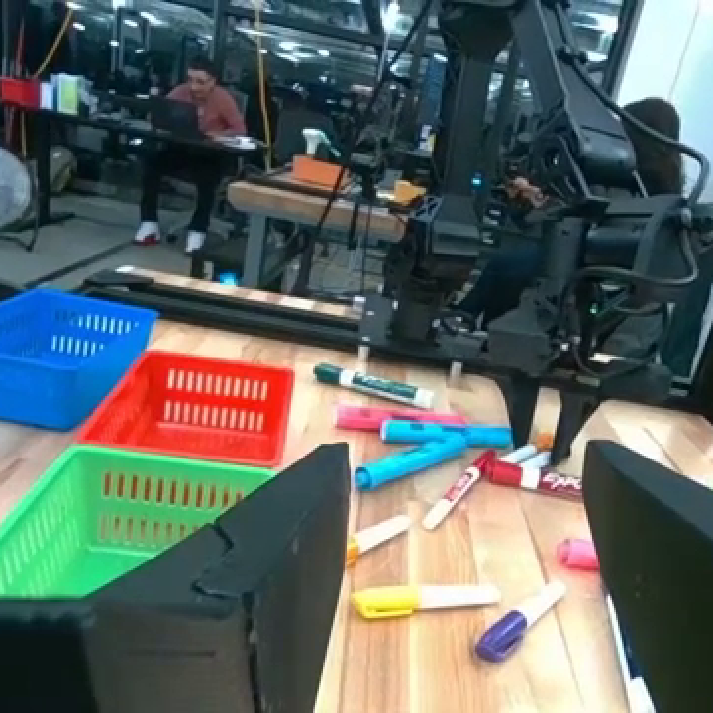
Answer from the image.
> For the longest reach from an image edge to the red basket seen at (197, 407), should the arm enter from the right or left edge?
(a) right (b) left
a
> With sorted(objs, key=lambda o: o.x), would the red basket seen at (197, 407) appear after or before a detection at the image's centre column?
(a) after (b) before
b
